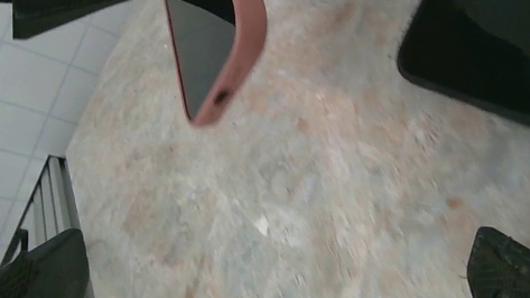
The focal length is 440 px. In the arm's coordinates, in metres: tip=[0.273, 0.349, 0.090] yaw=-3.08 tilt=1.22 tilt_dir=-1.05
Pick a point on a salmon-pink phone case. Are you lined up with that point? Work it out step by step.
Salmon-pink phone case: pixel (251, 20)
Going straight down, the gripper lands at: (470, 287)
Offset right in the image ≈ -0.011 m
Offset up in the image ≈ 0.072 m
Image right, in the arm's axes = (cos(yaw), sin(yaw)) = (cos(-3.08), sin(-3.08)) = (-0.998, -0.062)
Image up, in the arm's axes = (-sin(yaw), cos(yaw)) = (0.062, -0.998)
Move = offset right · image right + offset up · image up = -0.011 · (-0.998, -0.062) + 0.072 · (0.062, -0.998) = (0.015, -0.071) m
New position = tip + move = (0.273, 0.349) + (0.015, -0.071) = (0.288, 0.278) m
Length of the move = √(0.015² + (-0.071)²) = 0.073 m
Lined up (within 0.02 m)? 0.073 ≥ 0.02, so no
